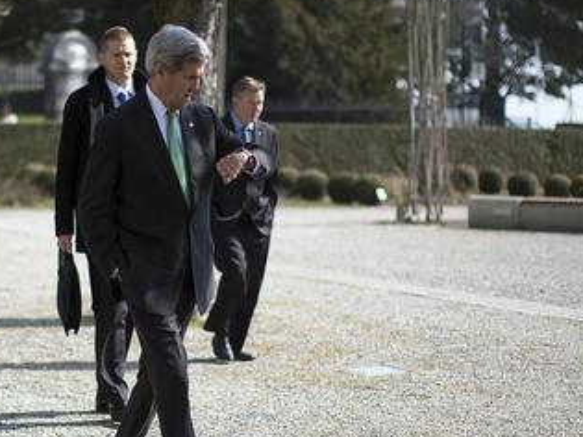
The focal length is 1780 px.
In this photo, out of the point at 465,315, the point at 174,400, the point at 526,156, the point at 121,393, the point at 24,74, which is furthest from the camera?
the point at 24,74

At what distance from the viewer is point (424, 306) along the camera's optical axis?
14.3 meters

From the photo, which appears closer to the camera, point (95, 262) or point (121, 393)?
point (95, 262)

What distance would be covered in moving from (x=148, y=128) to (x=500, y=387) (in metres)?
4.08

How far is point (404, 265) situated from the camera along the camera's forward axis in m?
18.1

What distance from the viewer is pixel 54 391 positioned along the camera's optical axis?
32.1 feet

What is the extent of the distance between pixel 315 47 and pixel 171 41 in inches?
1721

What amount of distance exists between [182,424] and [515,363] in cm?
493

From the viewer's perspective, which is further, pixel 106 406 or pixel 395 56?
pixel 395 56

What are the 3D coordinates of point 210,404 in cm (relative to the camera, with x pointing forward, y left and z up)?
(930, 43, -97)

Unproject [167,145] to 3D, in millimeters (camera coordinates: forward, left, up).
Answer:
(6459, 449, 265)

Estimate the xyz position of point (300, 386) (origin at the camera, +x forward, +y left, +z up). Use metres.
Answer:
(10.02, -0.05, -0.94)

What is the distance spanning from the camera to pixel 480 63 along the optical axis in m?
53.2

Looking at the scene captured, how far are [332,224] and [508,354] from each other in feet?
46.5

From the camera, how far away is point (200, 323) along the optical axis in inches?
520

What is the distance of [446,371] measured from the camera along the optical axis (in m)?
10.6

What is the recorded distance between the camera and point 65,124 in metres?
8.70

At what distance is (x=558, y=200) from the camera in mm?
24203

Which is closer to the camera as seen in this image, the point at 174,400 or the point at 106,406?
the point at 174,400

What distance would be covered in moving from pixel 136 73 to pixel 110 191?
8.83ft

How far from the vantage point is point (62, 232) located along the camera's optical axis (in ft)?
28.2

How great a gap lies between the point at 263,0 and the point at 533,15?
748cm

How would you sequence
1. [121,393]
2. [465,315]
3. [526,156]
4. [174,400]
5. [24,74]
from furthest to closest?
[24,74]
[526,156]
[465,315]
[121,393]
[174,400]
